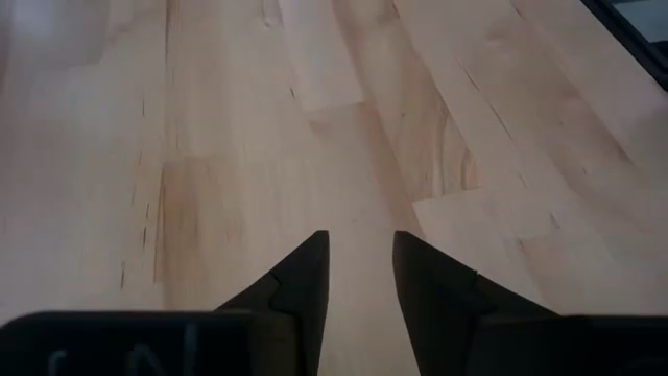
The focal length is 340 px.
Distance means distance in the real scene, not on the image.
The vector from point (176,287) to point (596,98) has a length of 29cm.
In this image, the depth of point (403,146) is roughly 21cm.
Of point (176,287) and point (419,165), the one farther from the camera is point (419,165).
In camera coordinates, point (182,251) has a depth of 18cm.
